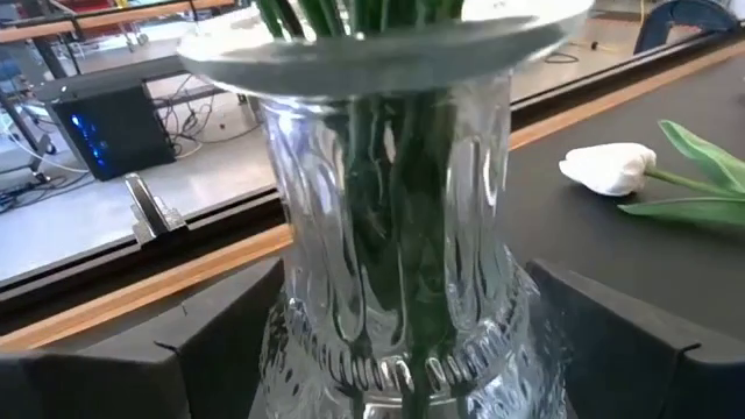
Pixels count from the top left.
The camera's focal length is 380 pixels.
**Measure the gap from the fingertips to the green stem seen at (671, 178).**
17.9 cm.

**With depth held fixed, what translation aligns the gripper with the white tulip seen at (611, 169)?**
Right: 11.8 cm / up: 0.8 cm.

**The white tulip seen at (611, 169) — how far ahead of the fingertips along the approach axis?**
10.3 cm.

